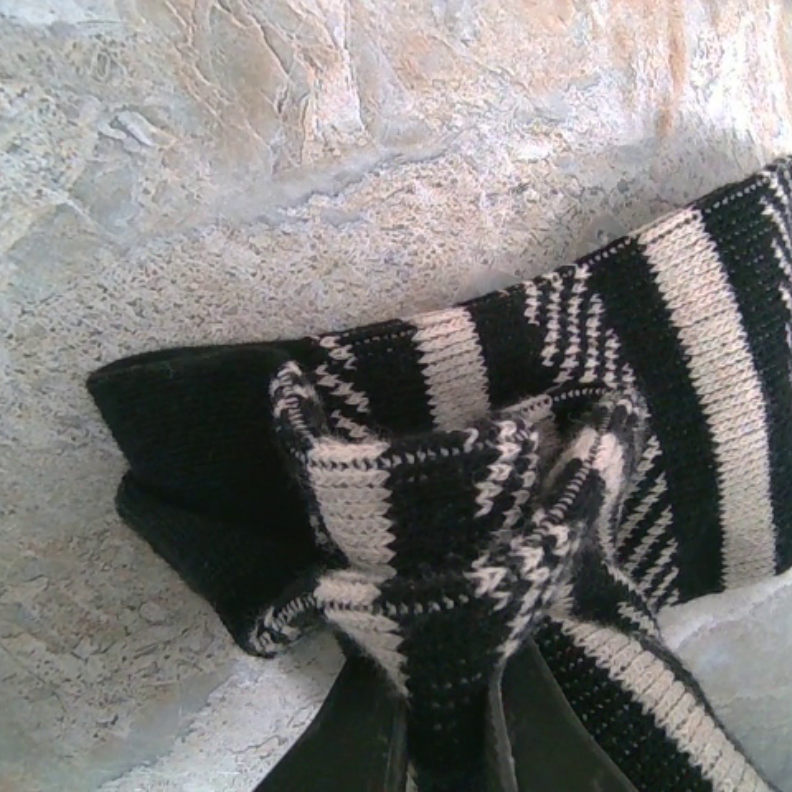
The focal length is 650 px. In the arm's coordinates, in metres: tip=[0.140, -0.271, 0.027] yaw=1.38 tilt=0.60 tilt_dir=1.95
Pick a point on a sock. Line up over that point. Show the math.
Sock: pixel (454, 528)
Where the gripper would land: (374, 564)
Error right in the image ≈ -0.009 m, ignoring height (the point only appears right of the landing spot because of the viewpoint)
Error up in the image ≈ 0.023 m
Image right, in the arm's axes = (cos(yaw), sin(yaw)) = (cos(1.38), sin(1.38)) = (0.190, 0.982)
Image up, in the arm's axes = (-sin(yaw), cos(yaw)) = (-0.982, 0.190)
Move = error right × image right + error up × image up = -0.009 × (0.190, 0.982) + 0.023 × (-0.982, 0.190) = (-0.024, -0.004) m
Goal = tip + move = (0.140, -0.271) + (-0.024, -0.004) = (0.116, -0.275) m
Distance to move = √((-0.024)² + (-0.004)²) = 0.024 m
Lined up already (within 0.02 m)? 0.024 ≥ 0.02, so no
